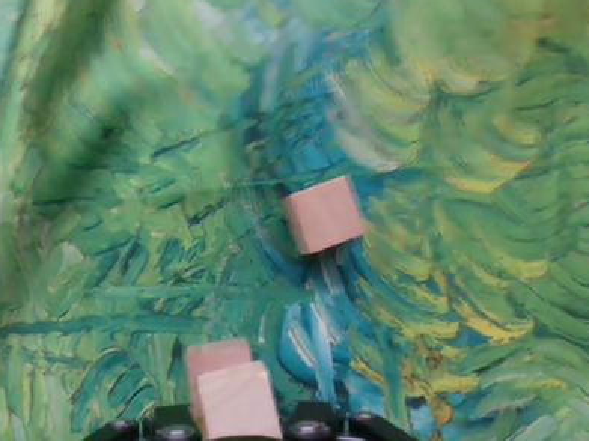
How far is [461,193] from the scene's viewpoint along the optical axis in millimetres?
366

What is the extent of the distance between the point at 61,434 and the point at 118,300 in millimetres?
71

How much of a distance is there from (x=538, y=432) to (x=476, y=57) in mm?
200

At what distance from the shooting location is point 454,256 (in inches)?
14.33

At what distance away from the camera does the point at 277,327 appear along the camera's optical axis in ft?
1.148

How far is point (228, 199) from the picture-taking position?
349mm

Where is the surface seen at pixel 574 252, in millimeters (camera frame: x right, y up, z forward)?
(148, -17, 372)

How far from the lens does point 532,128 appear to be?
1.223ft

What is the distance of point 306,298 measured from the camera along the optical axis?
353 mm

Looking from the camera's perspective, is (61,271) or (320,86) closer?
(61,271)

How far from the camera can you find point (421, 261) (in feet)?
1.186

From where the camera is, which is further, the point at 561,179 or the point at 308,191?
the point at 561,179

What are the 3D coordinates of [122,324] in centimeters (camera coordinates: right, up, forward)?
(-8.6, -5.2, 33.8)

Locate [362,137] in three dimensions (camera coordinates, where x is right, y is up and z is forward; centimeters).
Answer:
(3.5, 4.4, 36.0)

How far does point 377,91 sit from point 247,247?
10.7cm

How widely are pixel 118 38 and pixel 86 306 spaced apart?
0.451 feet

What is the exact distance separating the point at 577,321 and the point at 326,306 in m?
0.135

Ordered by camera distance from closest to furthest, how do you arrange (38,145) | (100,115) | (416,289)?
1. (38,145)
2. (100,115)
3. (416,289)

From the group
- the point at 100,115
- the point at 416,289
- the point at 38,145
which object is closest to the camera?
the point at 38,145

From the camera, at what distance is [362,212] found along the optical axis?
35.9cm

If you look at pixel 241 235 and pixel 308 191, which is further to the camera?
pixel 241 235

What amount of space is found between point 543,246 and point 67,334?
0.252m

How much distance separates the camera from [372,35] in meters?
0.363
